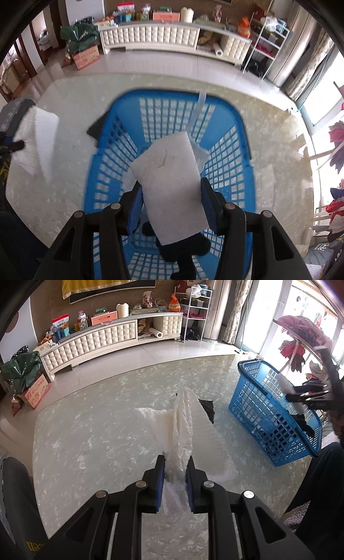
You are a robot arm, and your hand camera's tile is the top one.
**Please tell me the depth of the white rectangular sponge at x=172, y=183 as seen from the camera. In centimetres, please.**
Roughly 11 centimetres from the viewpoint.

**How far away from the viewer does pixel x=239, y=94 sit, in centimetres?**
About 37 centimetres.

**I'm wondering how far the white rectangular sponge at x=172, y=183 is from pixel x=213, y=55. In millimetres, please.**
Just about 1594 millimetres.

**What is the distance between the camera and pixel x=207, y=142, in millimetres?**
Somewhere near 232 millimetres.

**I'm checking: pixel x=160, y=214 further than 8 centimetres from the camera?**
Yes

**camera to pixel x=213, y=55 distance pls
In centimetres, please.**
Its depth is about 118 centimetres.

